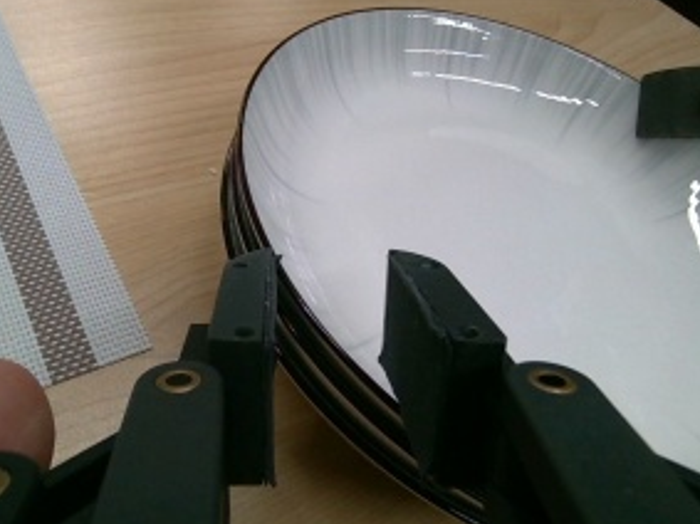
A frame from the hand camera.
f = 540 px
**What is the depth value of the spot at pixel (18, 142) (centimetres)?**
Approx. 16.3 cm

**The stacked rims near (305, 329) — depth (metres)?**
Approx. 0.091 m

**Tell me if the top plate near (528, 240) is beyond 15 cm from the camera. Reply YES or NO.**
YES

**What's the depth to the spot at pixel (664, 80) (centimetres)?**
Approx. 20.1 cm

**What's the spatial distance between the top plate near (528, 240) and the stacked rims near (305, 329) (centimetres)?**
Approx. 12.3 cm

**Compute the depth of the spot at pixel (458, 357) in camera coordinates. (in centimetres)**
Approx. 7.2 cm

